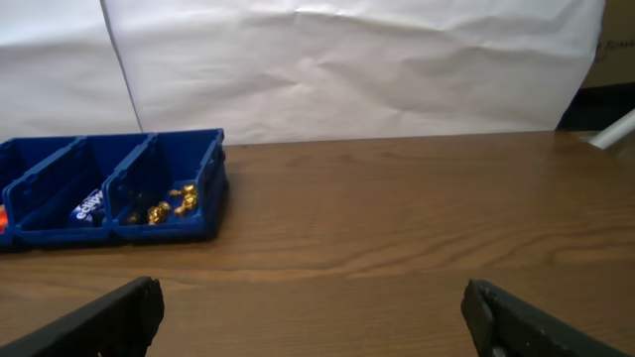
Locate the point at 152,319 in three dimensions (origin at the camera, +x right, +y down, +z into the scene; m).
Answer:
(-0.047, 0.040, 0.093)

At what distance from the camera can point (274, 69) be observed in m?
0.55

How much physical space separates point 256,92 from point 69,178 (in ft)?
0.99

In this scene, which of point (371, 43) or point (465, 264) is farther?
point (371, 43)

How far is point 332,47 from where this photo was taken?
0.54m

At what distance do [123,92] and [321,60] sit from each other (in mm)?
341

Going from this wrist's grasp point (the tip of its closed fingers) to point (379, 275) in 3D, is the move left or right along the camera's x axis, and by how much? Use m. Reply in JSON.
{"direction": "right", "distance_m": 0.064}

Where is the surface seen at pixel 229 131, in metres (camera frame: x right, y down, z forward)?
(-0.159, -0.093, 0.599)

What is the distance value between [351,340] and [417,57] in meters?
0.47

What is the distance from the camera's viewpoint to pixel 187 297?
1.015 feet

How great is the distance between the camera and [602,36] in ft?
2.09

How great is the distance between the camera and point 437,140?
62.2 cm

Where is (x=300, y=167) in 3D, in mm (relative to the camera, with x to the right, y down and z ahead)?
(-26, -24, 536)

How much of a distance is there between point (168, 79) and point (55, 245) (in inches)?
12.03

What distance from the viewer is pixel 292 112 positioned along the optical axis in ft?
1.93

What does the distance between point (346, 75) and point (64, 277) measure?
48.0 cm

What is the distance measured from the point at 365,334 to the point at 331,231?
0.458 ft

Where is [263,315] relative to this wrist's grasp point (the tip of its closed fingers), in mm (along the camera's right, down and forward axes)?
(-47, 90, 191)

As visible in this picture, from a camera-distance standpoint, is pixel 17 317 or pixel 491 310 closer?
pixel 491 310

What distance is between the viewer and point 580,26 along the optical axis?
548 millimetres

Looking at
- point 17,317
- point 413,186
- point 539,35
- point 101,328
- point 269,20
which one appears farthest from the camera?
point 539,35

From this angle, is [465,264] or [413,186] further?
[413,186]

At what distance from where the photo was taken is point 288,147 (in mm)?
609

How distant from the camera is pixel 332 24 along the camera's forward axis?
518 millimetres

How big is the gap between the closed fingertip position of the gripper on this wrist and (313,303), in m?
0.22

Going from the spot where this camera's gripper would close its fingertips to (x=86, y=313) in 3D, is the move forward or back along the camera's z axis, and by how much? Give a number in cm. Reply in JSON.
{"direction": "back", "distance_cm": 3.0}

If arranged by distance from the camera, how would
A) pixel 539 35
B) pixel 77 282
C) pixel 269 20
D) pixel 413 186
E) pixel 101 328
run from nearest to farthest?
pixel 101 328 → pixel 77 282 → pixel 413 186 → pixel 269 20 → pixel 539 35
